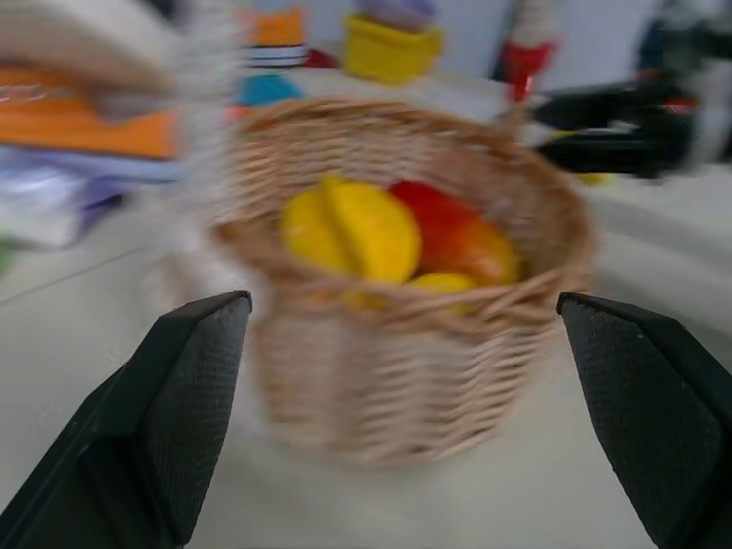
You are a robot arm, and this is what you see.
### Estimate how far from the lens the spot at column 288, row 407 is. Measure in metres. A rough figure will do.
0.18

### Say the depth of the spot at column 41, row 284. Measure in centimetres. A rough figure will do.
28

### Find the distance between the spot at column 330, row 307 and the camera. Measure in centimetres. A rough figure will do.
15

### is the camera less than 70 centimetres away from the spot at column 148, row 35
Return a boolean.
true

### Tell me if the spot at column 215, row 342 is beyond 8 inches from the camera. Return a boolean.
false

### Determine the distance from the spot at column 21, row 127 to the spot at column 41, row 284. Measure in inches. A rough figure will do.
4

